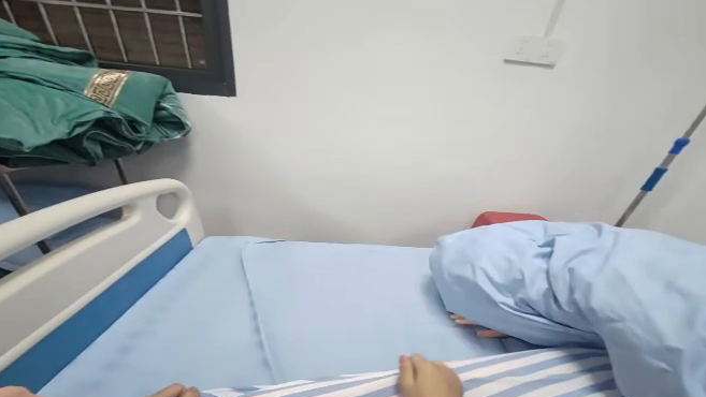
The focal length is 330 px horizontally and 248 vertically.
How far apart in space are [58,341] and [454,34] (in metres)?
1.44

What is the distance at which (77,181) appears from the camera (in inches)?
58.04

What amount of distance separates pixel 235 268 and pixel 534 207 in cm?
117.2

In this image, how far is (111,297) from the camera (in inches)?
23.42

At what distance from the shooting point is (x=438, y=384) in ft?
1.12

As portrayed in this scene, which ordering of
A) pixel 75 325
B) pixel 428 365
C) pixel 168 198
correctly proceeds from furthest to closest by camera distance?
1. pixel 168 198
2. pixel 75 325
3. pixel 428 365

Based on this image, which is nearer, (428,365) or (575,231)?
(428,365)

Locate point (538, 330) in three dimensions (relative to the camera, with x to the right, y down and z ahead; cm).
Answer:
(31.3, 29.3, 50.8)

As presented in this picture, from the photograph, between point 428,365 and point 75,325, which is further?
point 75,325

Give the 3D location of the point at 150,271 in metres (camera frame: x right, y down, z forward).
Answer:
(-0.454, 0.221, 0.730)

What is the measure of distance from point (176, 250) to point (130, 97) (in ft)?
1.90

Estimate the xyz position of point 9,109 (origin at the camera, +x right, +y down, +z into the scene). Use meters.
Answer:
(-0.733, -0.238, 0.790)

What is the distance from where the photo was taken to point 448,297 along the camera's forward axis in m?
0.66

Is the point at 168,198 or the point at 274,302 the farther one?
the point at 168,198

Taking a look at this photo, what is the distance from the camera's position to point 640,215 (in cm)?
125.9

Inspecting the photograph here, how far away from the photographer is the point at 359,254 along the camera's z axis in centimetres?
91.0

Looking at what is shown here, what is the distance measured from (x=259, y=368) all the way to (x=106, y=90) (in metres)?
0.98

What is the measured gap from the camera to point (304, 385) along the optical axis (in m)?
0.39

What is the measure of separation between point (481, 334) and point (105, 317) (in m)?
0.72

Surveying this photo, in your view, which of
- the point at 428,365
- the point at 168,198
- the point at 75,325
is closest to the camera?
the point at 428,365

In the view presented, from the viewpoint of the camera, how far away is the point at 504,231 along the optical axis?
648 millimetres

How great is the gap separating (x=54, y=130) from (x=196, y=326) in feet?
2.27

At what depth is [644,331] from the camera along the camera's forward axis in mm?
331
